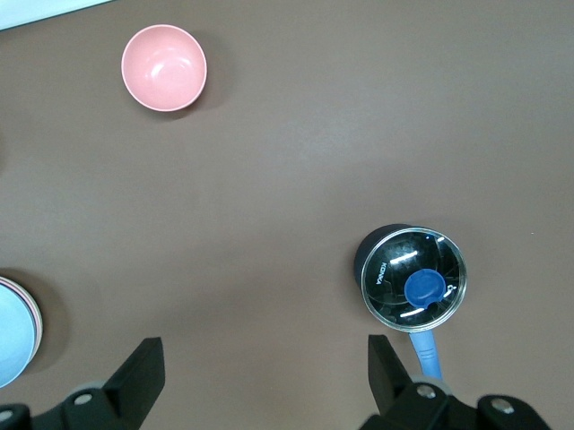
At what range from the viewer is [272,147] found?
2.013ft

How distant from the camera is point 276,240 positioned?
62.8 cm

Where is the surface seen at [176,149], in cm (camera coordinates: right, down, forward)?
(-20.0, -11.9, 61.2)

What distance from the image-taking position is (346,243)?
0.629 meters

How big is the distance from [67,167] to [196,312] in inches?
13.66

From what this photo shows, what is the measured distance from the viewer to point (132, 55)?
55.5 centimetres

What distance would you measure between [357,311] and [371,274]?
13.9cm

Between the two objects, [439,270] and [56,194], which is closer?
[439,270]

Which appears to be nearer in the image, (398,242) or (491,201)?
(398,242)

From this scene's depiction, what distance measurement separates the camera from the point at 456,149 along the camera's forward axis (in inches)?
24.03

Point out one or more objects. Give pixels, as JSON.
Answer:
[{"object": "blue plate", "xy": [10, 332]}]

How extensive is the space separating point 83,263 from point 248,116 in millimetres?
402

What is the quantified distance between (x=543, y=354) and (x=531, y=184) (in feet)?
1.050

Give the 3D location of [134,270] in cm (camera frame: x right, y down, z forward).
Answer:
(-28.4, 10.0, 63.1)

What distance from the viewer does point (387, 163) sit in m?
0.615

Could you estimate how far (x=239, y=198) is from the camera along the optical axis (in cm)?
61.9

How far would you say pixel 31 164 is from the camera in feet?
2.008
